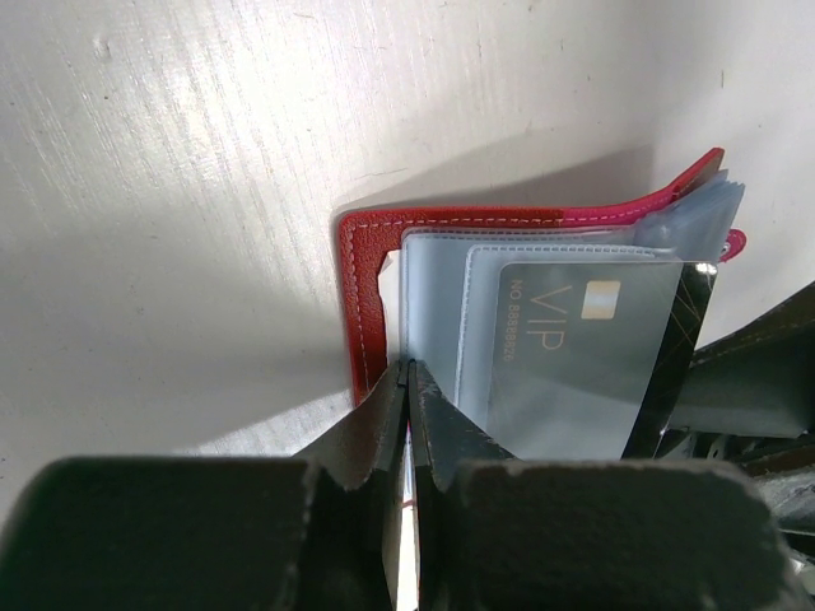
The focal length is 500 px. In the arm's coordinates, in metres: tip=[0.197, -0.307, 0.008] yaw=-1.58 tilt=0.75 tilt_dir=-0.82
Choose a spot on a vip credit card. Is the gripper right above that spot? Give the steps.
Vip credit card: pixel (578, 325)
Going straight down, the gripper lands at: (403, 370)
Gap right in the image: about 0.034 m
Gap up in the image: about 0.019 m
Image right, in the arm's axes = (cos(yaw), sin(yaw)) = (cos(-1.58), sin(-1.58)) = (-0.009, -1.000)
Image up, in the arm's axes = (-sin(yaw), cos(yaw)) = (1.000, -0.009)
Move = gap right * image right + gap up * image up = 0.034 * (-0.009, -1.000) + 0.019 * (1.000, -0.009) = (0.019, -0.034) m
Goal = tip + move = (0.197, -0.307) + (0.019, -0.034) = (0.216, -0.341) m
Distance to move = sqrt(0.019^2 + (-0.034)^2) = 0.039 m
Lined up (within 0.02 m)? 0.039 >= 0.02, so no
